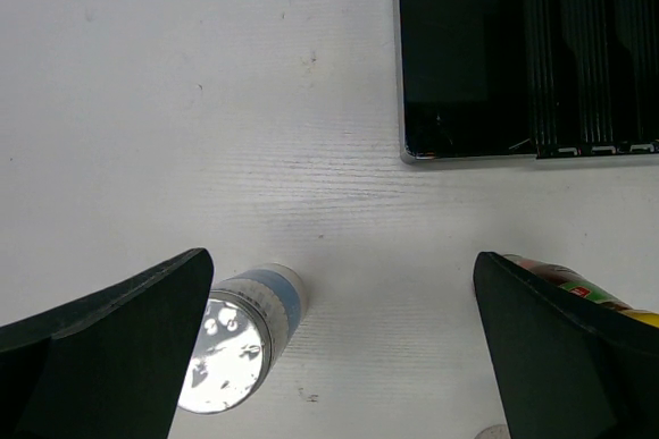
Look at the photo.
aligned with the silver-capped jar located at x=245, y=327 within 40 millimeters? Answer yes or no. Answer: no
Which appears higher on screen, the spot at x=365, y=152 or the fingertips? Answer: In the photo, the spot at x=365, y=152 appears higher than the fingertips.
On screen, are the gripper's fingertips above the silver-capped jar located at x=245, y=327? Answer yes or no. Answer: Yes.
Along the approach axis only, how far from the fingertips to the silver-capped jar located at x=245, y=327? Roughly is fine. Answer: 9 millimeters along the approach axis.
